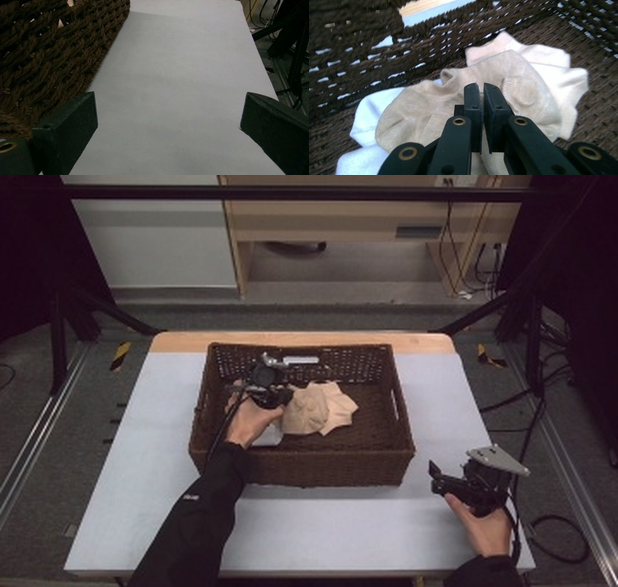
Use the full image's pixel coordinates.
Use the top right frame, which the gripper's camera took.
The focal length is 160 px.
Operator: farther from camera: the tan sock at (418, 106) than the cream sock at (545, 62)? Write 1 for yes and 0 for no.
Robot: 0
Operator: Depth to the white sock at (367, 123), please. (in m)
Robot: 0.141
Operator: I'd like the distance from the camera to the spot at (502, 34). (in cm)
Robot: 20.3
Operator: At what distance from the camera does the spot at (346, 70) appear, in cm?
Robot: 13.3
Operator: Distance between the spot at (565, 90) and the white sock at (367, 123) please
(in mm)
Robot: 195
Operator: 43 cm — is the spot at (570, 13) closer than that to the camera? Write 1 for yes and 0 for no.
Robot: 1
